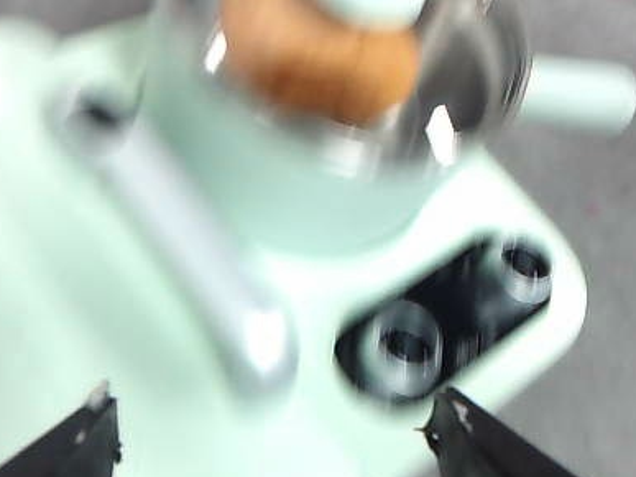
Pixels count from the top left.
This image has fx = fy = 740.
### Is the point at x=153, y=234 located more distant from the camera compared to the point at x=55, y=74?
No

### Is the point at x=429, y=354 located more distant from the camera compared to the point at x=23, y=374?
Yes

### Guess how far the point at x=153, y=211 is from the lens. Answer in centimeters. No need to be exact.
~26 cm

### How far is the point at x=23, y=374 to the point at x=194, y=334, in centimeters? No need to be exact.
~6 cm

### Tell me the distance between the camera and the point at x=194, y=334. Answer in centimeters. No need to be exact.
~28 cm

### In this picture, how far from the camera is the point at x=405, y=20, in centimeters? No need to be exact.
~29 cm

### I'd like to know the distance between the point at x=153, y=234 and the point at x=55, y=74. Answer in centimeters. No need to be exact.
~11 cm

